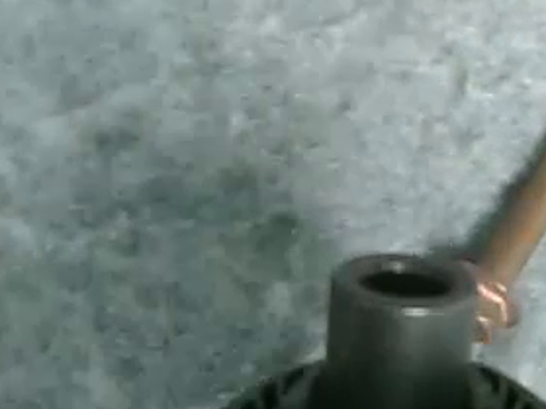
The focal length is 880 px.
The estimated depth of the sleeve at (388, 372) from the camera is 108 millimetres.
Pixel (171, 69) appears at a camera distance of 213 millimetres.
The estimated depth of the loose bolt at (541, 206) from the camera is 195 millimetres.
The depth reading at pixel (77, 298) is 192 millimetres.
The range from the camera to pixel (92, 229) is 197 millimetres.
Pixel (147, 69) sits 212 millimetres from the camera.
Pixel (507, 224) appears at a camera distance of 193 millimetres.
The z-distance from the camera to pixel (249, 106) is 210 millimetres.
